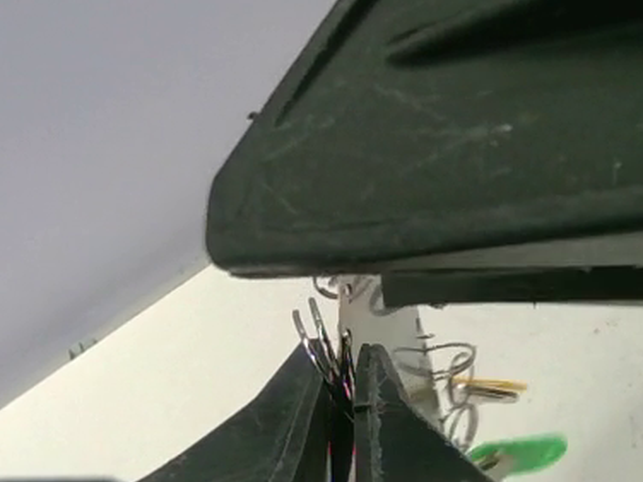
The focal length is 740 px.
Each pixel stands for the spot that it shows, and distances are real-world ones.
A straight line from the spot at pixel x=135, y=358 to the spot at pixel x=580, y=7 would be 25 in long.
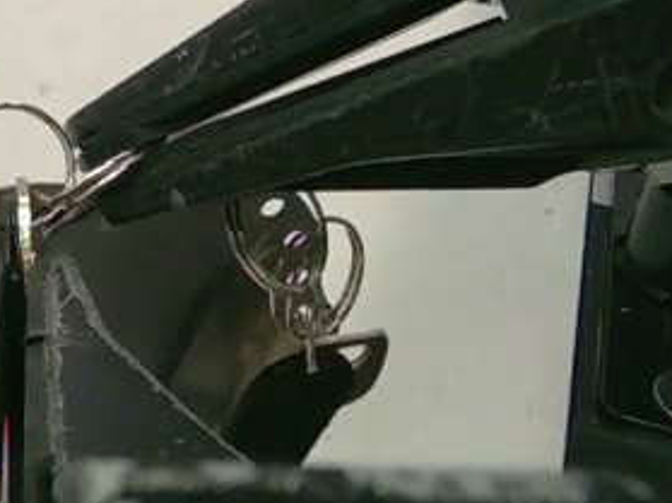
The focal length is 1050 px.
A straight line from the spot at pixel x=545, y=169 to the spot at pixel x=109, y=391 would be 3 in long.
